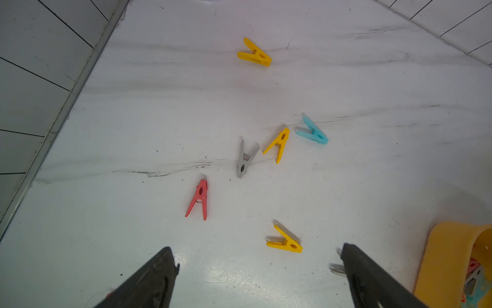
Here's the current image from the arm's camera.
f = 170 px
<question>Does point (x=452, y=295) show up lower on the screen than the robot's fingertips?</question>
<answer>Yes.</answer>
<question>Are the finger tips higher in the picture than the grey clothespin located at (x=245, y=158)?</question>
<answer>No.</answer>
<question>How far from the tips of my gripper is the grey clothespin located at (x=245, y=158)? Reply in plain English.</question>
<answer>Measured at the fingertips, my distance to the grey clothespin located at (x=245, y=158) is 7.3 inches.</answer>
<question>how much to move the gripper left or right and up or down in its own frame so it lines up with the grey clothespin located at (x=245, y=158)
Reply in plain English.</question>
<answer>The alignment correction needed for the grey clothespin located at (x=245, y=158) in the gripper frame is 0.5 inches left and 1.7 inches down.</answer>
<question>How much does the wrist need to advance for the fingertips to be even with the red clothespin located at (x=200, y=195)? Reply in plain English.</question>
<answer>The approach depth from the fingertips to the red clothespin located at (x=200, y=195) is about 5.5 inches.</answer>
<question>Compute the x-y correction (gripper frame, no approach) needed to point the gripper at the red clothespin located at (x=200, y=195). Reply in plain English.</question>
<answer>In the gripper frame, pointing the fingers straight at the red clothespin located at (x=200, y=195) calls for a shift of 3.0 inches left and 3.1 inches down.</answer>
